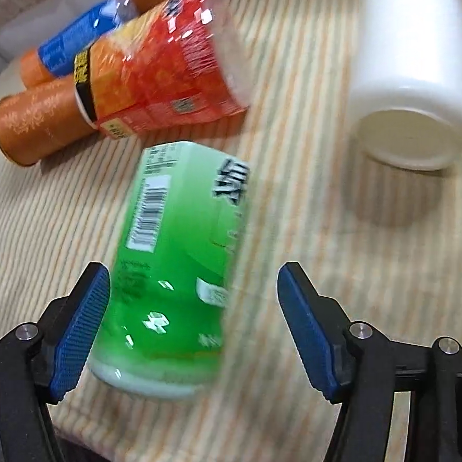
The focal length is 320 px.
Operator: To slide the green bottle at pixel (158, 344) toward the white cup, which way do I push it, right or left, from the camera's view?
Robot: Right
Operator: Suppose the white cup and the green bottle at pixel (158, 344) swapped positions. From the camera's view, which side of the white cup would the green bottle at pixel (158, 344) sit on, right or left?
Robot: Right
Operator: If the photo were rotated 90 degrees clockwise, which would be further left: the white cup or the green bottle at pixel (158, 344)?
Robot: The green bottle
